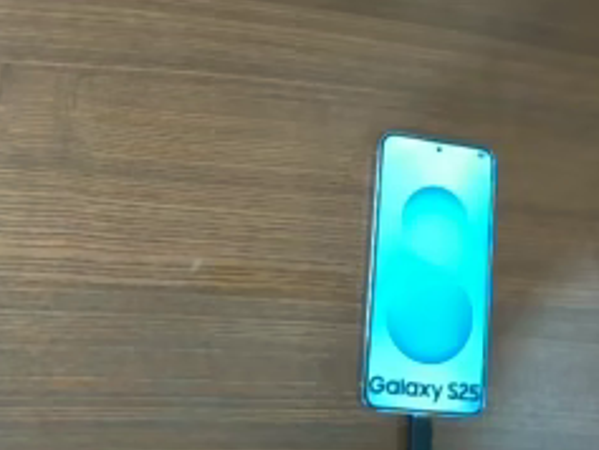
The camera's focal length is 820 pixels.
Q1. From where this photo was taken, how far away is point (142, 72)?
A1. I'd estimate 41.0 centimetres.

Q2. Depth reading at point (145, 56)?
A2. Close to 41.1 centimetres.

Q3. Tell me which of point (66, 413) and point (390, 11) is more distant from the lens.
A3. That's point (390, 11).

